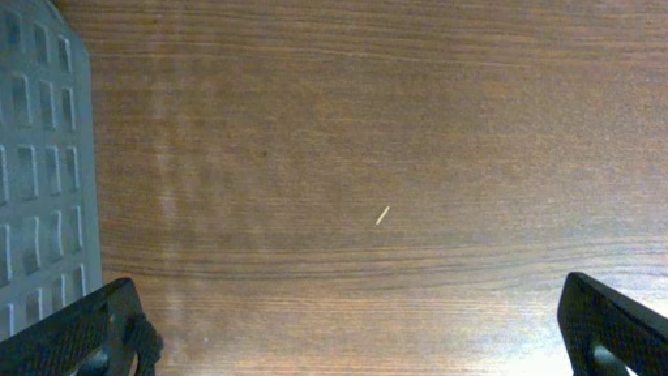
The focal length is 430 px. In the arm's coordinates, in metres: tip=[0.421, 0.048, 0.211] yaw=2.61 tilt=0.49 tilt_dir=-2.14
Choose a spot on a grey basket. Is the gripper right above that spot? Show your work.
Grey basket: pixel (17, 242)
Spot straight below the gripper: (345, 204)
Error right in the image ≈ -0.170 m
Error up in the image ≈ -0.012 m
Image right, in the arm's axes = (cos(yaw), sin(yaw)) = (cos(2.61), sin(2.61)) = (-0.862, 0.507)
Image up, in the arm's axes = (-sin(yaw), cos(yaw)) = (-0.507, -0.862)
Move = error right × image right + error up × image up = -0.170 × (-0.862, 0.507) + (-0.012) × (-0.507, -0.862) = (0.153, -0.076) m
New position = tip + move = (0.421, 0.048) + (0.153, -0.076) = (0.574, -0.028) m
Distance to move = √(0.153² + (-0.076)²) = 0.171 m
Lined up (within 0.02 m)? 0.171 ≥ 0.02, so no
